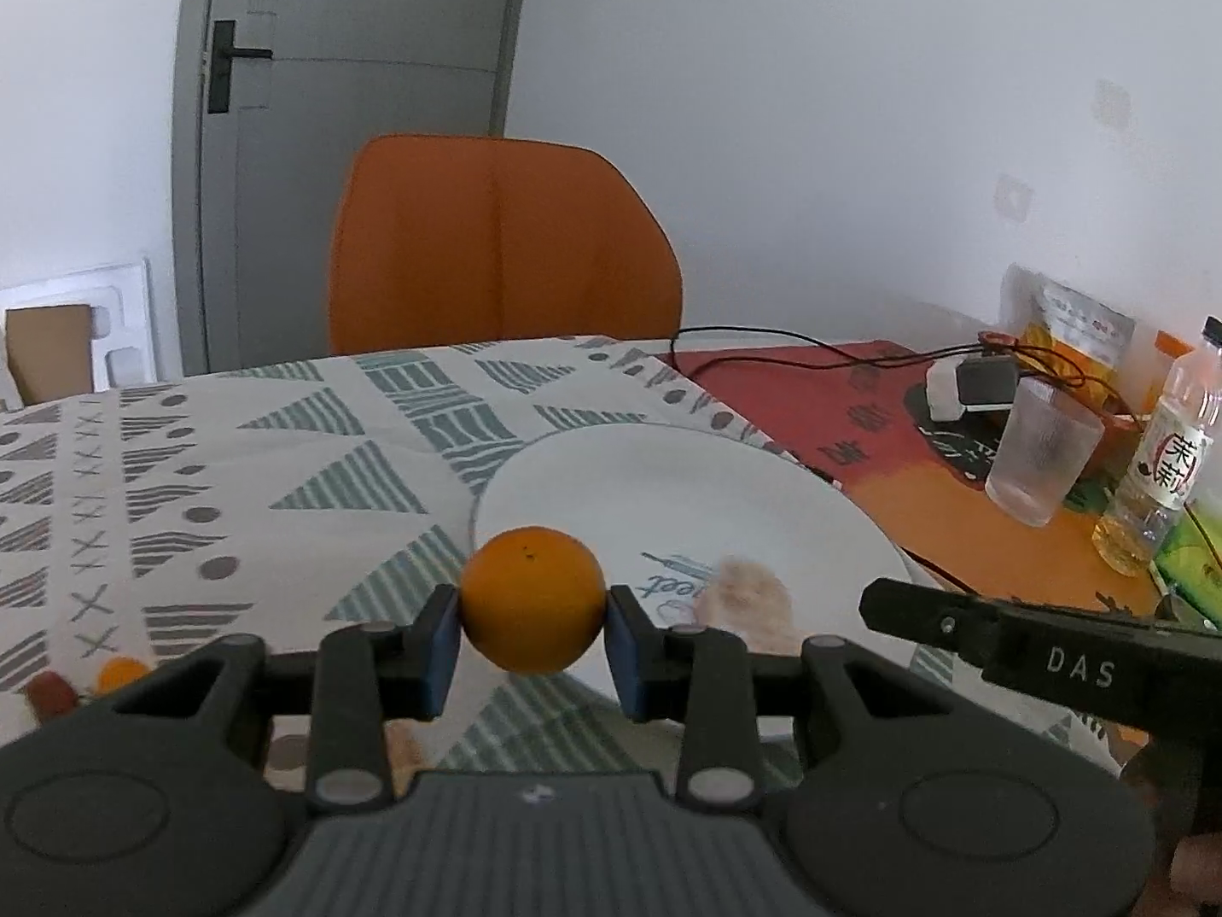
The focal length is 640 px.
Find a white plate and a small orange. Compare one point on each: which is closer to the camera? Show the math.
White plate: pixel (663, 501), depth ≈ 33.0 cm
Small orange: pixel (531, 586), depth ≈ 13.6 cm
Comparison: 13.6 < 33.0
Answer: small orange
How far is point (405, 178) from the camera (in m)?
0.658
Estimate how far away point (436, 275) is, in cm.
69.5
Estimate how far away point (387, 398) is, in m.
0.409
